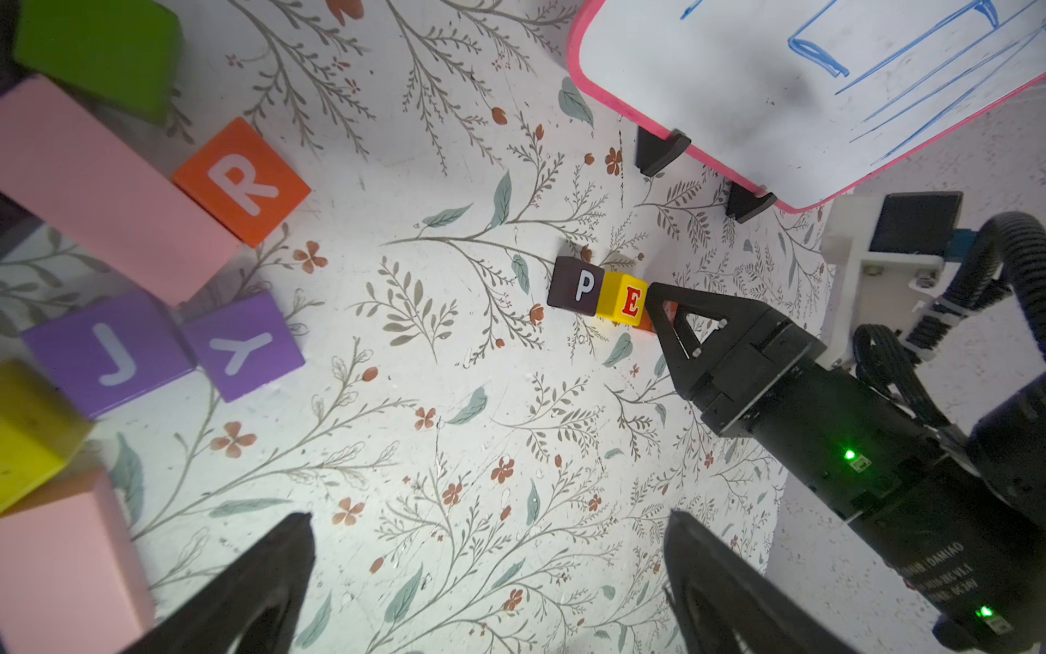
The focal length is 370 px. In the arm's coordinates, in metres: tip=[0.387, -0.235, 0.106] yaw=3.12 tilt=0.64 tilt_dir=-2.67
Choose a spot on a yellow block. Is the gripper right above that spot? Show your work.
Yellow block: at (622, 296)
Going straight down, the gripper lands at: (381, 399)
Gap right in the image ≈ 0.153 m
Gap up in the image ≈ 0.040 m
Image right, in the arm's axes = (cos(yaw), sin(yaw)) = (cos(3.12), sin(3.12)) = (-1.000, 0.022)
Image up, in the arm's axes = (-sin(yaw), cos(yaw)) = (-0.022, -1.000)
Move = gap right × image right + gap up × image up = 0.153 × (-1.000, 0.022) + 0.040 × (-0.022, -1.000) = (-0.154, -0.037) m
Goal = tip + move = (0.387, -0.235) + (-0.154, -0.037) = (0.233, -0.272) m
Distance to move = √((-0.154)² + (-0.037)²) = 0.158 m
Lined up (within 0.02 m)? 0.158 ≥ 0.02, so no
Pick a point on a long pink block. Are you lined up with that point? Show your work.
Long pink block: at (74, 175)
Going straight down, the gripper lands at: (381, 399)
Gap right in the image ≈ -0.087 m
Gap up in the image ≈ 0.089 m
Image right, in the arm's axes = (cos(yaw), sin(yaw)) = (cos(3.12), sin(3.12)) = (-1.000, 0.022)
Image up, in the arm's axes = (-sin(yaw), cos(yaw)) = (-0.022, -1.000)
Move = gap right × image right + gap up × image up = -0.087 × (-1.000, 0.022) + 0.089 × (-0.022, -1.000) = (0.085, -0.091) m
Goal = tip + move = (0.387, -0.235) + (0.085, -0.091) = (0.472, -0.326) m
Distance to move = √(0.085² + (-0.091)²) = 0.125 m
Lined up (within 0.02 m)? 0.125 ≥ 0.02, so no
